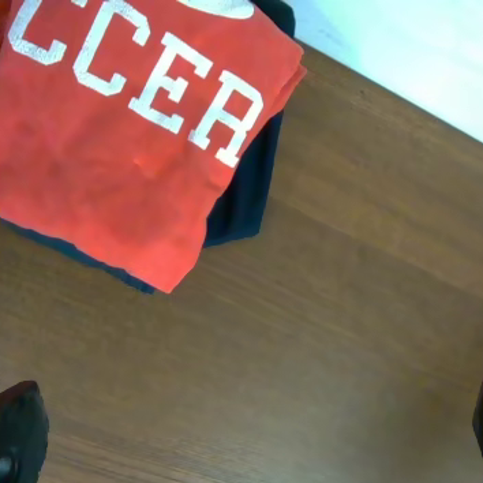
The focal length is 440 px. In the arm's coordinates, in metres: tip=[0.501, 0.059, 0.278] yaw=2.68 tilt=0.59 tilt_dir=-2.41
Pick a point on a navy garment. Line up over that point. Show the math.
Navy garment: at (242, 205)
Where the gripper would land: (182, 316)
Offset right in the image ~ 0.046 m
Offset up in the image ~ 0.093 m
Image right, in the arm's axes = (cos(yaw), sin(yaw)) = (cos(2.68), sin(2.68)) = (-0.895, 0.445)
Image up, in the arm's axes = (-sin(yaw), cos(yaw)) = (-0.445, -0.895)
Move = offset right * image right + offset up * image up = 0.046 * (-0.895, 0.445) + 0.093 * (-0.445, -0.895) = (-0.083, -0.063) m
Goal = tip + move = (0.501, 0.059) + (-0.083, -0.063) = (0.418, -0.004) m
Length of the move = sqrt((-0.083)**2 + (-0.063)**2) = 0.104 m
Lined up to begin with (within 0.02 m)? 0.104 >= 0.02, so no
